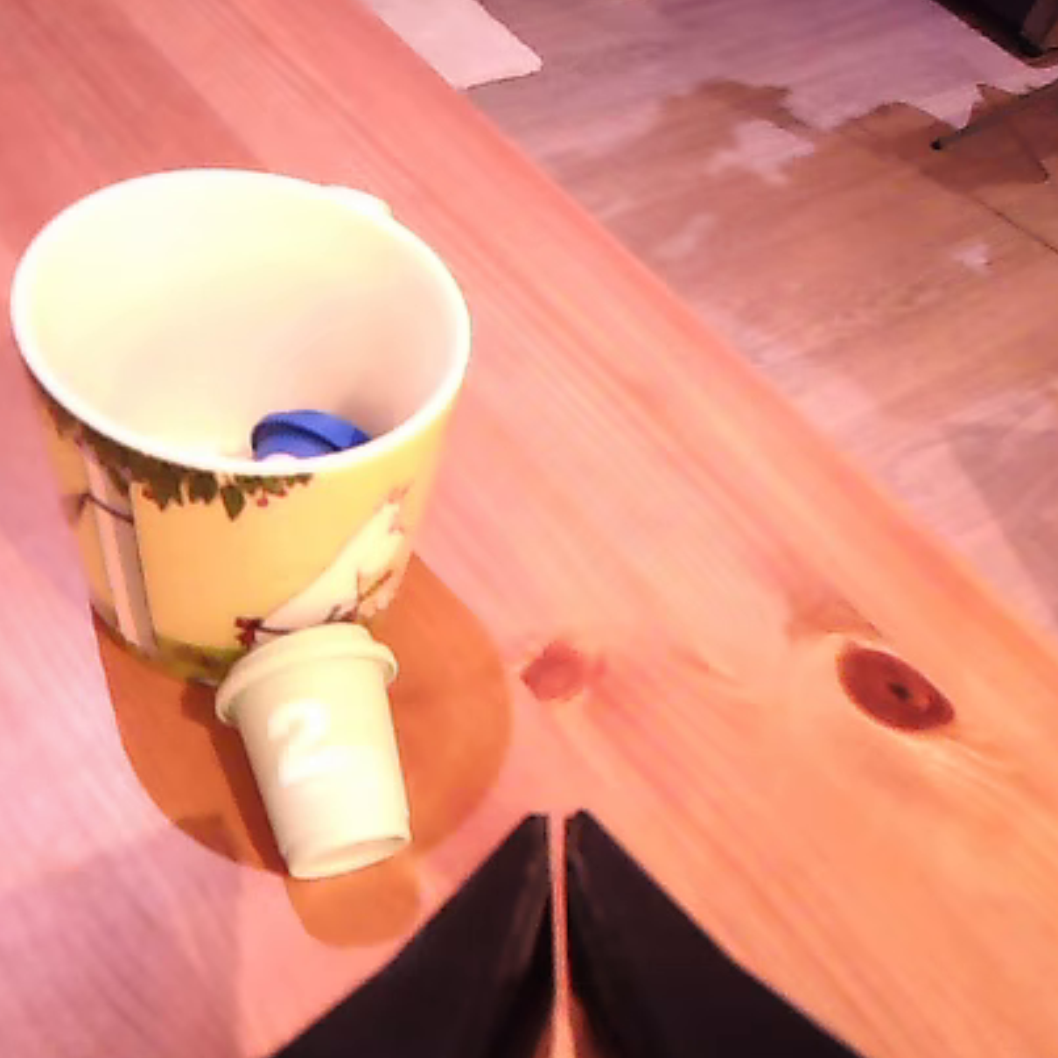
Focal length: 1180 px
Planning a pinch grasp on the pale cream coffee capsule: how wide is it?
A) 0.6 inches
B) 1.1 inches
B)
Not the length, the width: how wide is the yellow-green coffee cup?
A) 1.8 inches
B) 5.2 inches
C) 3.0 inches
C)
Range to the wooden desk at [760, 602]?
A) 20.4 inches
B) 35.1 inches
C) 11.8 inches
D) 6.8 inches
C)
The pale cream coffee capsule, length end to end?
A) 3.0 inches
B) 4.8 inches
C) 1.9 inches
C)
